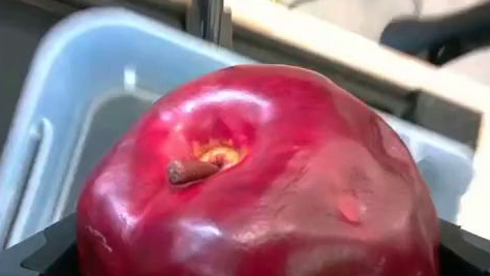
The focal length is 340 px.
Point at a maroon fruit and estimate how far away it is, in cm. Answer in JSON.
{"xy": [258, 203], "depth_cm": 5.9}
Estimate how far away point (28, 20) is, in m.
0.17
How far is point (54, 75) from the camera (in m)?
0.13
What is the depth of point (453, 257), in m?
0.07
